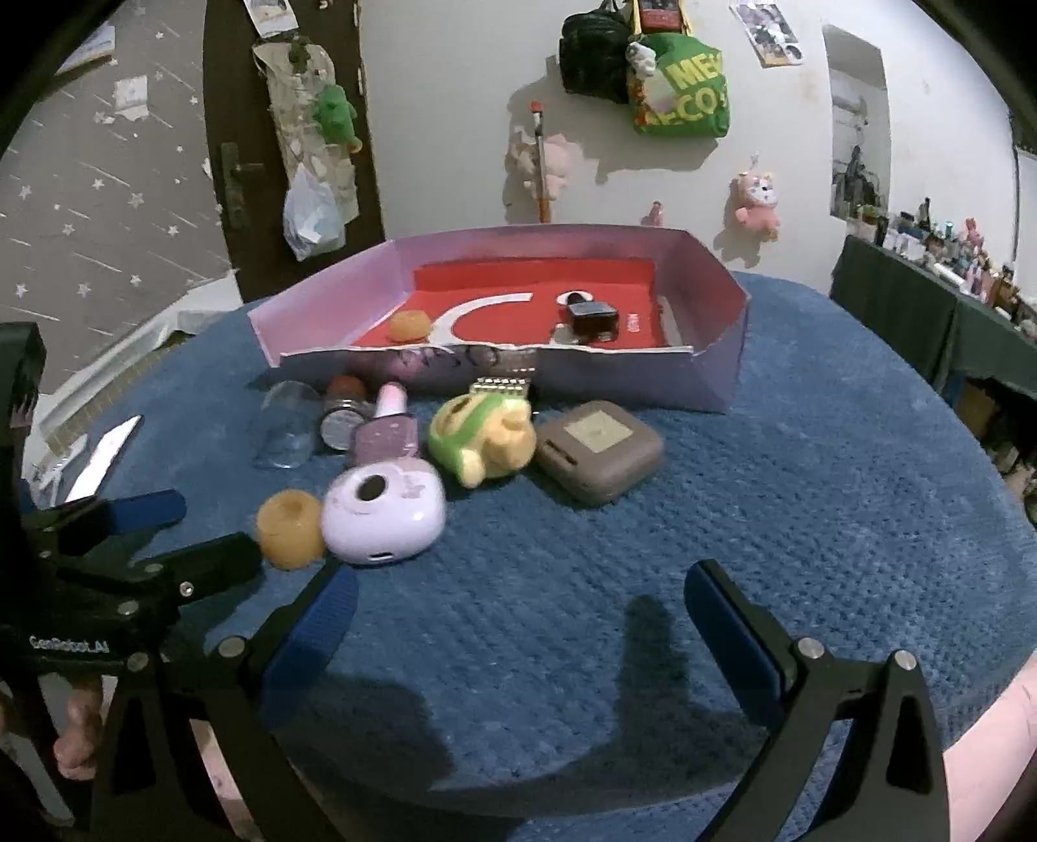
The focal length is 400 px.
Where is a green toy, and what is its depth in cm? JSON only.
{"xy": [483, 433], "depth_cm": 15.8}
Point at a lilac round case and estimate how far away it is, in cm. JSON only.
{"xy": [384, 512], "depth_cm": 13.7}
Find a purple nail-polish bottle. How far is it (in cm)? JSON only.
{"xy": [382, 436], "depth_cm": 17.9}
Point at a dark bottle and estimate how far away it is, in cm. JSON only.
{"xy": [590, 318], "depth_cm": 26.0}
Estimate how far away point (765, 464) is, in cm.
16.7
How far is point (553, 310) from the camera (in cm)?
33.4
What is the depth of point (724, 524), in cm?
14.4
